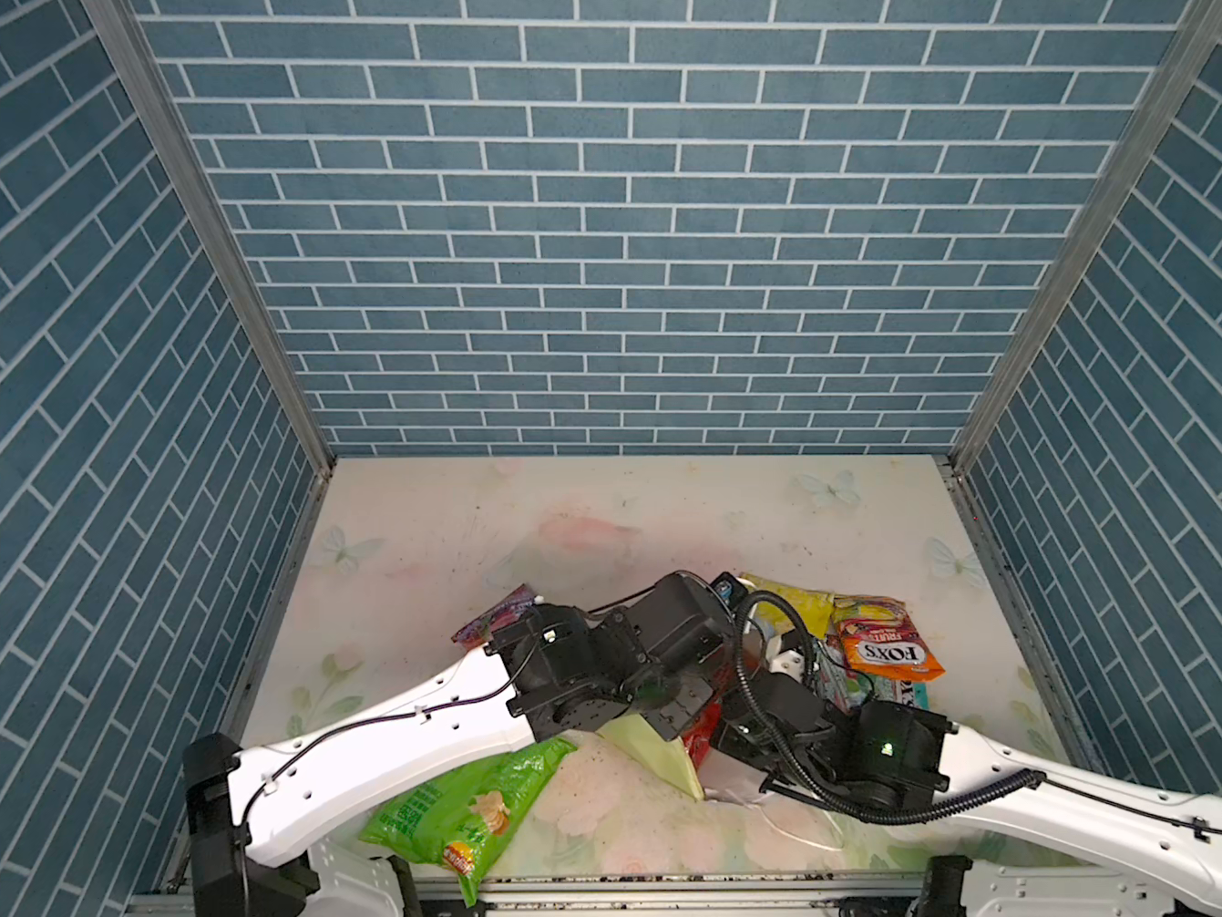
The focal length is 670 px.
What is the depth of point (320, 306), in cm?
103.0
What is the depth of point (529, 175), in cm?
88.1
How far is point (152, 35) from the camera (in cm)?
75.7
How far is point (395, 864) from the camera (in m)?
0.67
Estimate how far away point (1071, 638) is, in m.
0.99
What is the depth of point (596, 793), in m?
0.85
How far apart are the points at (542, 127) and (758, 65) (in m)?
0.27
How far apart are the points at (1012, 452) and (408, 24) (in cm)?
108.0
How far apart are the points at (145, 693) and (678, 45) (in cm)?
98.2
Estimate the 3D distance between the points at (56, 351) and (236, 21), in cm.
42.2
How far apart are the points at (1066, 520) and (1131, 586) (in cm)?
15.4
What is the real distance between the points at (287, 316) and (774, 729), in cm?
95.5
